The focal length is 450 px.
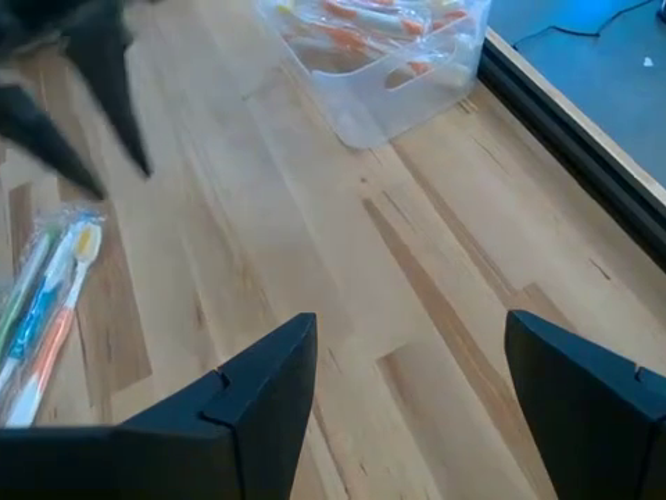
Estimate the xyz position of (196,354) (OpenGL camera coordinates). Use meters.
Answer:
(-0.089, -0.069, -0.306)

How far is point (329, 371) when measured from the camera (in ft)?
0.92

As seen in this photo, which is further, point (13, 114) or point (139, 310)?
point (139, 310)

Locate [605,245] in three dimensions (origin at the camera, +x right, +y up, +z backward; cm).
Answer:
(17.7, 0.3, -27.5)

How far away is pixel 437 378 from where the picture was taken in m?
0.26

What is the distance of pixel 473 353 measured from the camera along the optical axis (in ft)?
0.86

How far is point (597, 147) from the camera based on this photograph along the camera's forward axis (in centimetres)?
29.2

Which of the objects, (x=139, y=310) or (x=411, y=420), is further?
(x=139, y=310)

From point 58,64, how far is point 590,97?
1439mm

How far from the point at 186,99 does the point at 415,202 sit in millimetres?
250

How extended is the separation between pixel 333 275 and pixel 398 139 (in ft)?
0.42

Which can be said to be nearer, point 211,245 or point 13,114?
point 13,114

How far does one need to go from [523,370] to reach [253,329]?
23.4 cm

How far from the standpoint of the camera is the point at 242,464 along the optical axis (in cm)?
6.2

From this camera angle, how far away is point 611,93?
1.35m

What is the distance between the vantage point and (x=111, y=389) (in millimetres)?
307

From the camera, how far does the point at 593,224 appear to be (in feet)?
0.93

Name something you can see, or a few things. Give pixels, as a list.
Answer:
- clear bin [382, 56]
